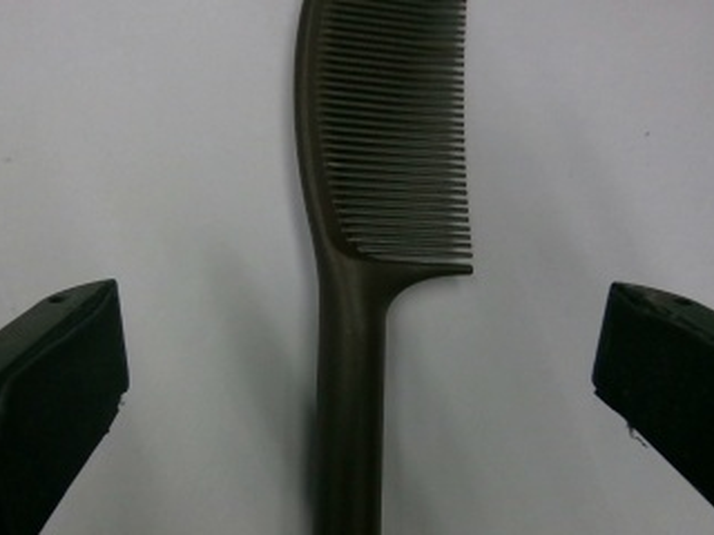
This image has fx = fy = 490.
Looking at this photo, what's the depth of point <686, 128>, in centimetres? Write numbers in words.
seventeen centimetres
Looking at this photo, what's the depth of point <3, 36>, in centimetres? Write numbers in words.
thirteen centimetres
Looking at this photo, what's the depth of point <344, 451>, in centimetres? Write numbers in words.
thirteen centimetres
